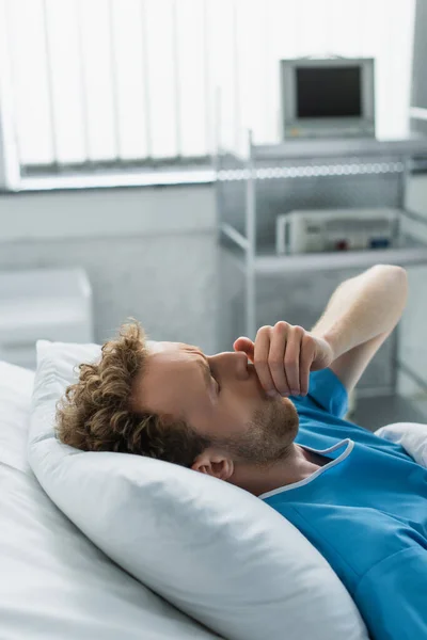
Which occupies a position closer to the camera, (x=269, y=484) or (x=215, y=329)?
(x=269, y=484)

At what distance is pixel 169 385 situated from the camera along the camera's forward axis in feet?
3.88

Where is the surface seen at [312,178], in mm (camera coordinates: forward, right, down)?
(3057, 384, -550)

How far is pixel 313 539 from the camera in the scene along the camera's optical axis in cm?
104

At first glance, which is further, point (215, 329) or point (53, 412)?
point (215, 329)

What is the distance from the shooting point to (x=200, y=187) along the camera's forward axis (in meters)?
2.95

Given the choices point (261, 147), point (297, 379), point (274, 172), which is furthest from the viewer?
point (274, 172)

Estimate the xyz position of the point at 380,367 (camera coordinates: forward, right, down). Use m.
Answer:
(3.30, 0.70, 0.20)

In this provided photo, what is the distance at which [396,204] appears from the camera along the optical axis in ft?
10.4

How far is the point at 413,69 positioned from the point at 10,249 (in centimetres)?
170

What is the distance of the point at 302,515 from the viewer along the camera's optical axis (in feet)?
3.49

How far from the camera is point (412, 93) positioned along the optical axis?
3.10 metres

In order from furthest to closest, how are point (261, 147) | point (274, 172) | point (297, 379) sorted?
point (274, 172), point (261, 147), point (297, 379)

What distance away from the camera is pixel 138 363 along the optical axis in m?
1.22

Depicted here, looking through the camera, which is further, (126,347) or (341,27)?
(341,27)

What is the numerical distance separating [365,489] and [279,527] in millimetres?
257

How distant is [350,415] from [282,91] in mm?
1212

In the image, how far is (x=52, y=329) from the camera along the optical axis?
2.42 m

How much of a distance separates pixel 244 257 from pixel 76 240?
652 mm

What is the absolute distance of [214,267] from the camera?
3.04 metres

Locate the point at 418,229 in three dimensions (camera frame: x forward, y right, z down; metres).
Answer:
(2.88, 0.75, -0.33)

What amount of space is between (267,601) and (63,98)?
92.0 inches

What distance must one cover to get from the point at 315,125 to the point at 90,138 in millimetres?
831
